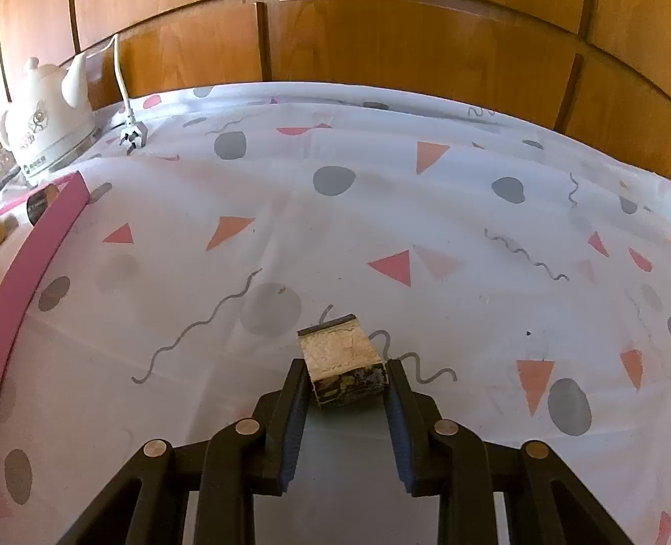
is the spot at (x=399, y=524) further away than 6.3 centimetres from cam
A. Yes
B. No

A.

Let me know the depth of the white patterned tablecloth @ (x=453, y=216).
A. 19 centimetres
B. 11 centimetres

A.

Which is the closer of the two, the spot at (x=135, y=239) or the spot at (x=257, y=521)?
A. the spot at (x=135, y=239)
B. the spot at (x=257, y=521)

B.

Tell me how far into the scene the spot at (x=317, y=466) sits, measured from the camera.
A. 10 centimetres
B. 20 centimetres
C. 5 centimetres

A.

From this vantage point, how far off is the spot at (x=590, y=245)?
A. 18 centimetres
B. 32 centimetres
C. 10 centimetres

A.

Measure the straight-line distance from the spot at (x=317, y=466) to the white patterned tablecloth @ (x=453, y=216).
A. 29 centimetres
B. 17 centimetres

B.

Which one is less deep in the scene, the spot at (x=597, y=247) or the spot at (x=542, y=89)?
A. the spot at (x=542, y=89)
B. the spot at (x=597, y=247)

B.

